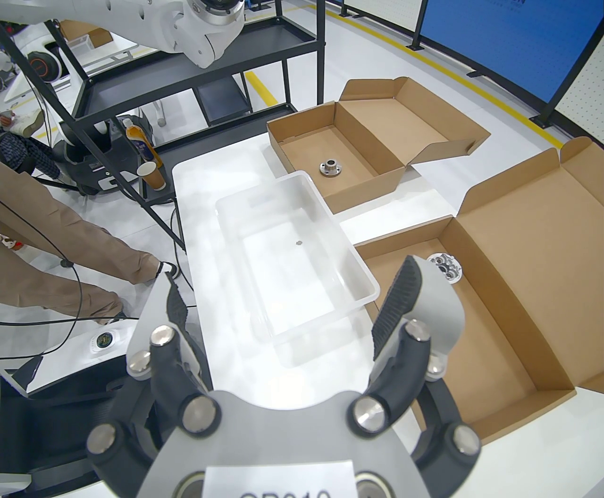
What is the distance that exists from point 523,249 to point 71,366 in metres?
1.144

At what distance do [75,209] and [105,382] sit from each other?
1.295 metres

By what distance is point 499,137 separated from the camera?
1.369 m

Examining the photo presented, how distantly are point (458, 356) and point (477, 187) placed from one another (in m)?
0.289

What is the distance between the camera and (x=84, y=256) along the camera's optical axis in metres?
0.840

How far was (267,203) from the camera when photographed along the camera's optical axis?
503 millimetres

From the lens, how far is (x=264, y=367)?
1.231 ft

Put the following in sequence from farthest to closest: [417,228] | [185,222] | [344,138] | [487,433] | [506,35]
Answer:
[506,35]
[344,138]
[185,222]
[417,228]
[487,433]

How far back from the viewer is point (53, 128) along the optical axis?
4.794 feet

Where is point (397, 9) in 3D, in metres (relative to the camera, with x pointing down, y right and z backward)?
(-2.200, 0.957, -1.901)

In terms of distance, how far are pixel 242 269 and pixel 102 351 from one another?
1.873 feet

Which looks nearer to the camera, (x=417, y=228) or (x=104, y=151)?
(x=417, y=228)

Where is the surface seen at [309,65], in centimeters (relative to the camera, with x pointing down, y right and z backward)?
(-164.0, 13.6, -197.1)

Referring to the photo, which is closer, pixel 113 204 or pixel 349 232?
pixel 349 232

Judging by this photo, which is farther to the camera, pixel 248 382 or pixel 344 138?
pixel 344 138

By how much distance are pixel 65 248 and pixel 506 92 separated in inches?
113.37

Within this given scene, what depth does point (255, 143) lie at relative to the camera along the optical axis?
25.76 inches

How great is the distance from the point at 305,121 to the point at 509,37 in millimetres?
1906

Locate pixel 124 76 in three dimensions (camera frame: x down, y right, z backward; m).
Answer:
(-0.572, -0.570, -0.712)

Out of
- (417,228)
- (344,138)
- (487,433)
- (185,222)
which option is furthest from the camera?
(344,138)

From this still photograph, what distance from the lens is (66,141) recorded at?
1.133 m

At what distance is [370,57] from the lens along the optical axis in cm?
196.3

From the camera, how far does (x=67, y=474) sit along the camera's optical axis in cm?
50.6
